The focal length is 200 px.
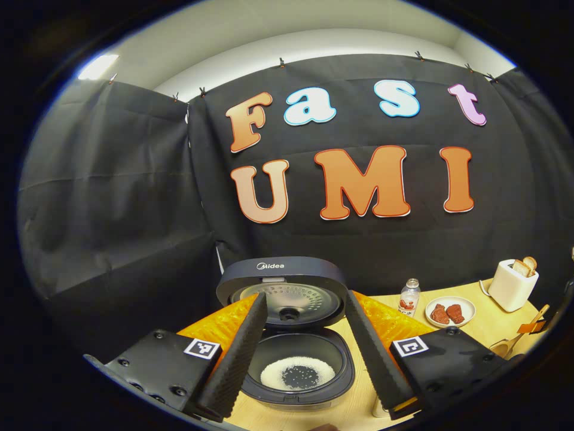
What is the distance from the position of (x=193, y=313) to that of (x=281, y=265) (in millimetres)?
913

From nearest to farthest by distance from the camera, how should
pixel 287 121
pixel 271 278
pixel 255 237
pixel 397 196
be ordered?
pixel 271 278 → pixel 397 196 → pixel 287 121 → pixel 255 237

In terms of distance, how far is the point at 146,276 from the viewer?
2.007ft

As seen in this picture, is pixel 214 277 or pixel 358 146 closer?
pixel 358 146

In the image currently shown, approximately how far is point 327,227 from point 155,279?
80.4cm

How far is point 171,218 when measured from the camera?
83.8 cm

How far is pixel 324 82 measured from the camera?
0.685 metres

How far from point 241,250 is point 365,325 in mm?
1085

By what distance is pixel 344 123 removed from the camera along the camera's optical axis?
2.205 ft

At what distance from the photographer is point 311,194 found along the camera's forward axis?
77.9cm

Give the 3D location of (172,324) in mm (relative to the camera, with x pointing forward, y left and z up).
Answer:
(655, 565, -583)

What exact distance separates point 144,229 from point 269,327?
0.702 meters

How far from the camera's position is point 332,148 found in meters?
0.708

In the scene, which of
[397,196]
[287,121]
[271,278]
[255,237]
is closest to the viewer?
[271,278]

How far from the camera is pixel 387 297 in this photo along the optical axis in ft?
2.069

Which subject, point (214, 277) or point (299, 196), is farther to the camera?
point (214, 277)

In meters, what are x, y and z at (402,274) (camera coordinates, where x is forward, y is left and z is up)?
(0.641, -0.468, -0.273)

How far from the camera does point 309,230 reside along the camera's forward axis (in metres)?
0.813

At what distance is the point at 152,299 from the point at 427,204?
1205mm

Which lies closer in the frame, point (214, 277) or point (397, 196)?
point (397, 196)

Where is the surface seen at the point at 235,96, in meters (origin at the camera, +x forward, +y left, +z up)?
(0.913, 0.326, 0.808)

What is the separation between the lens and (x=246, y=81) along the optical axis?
87.4cm

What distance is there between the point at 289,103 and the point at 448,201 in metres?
0.850
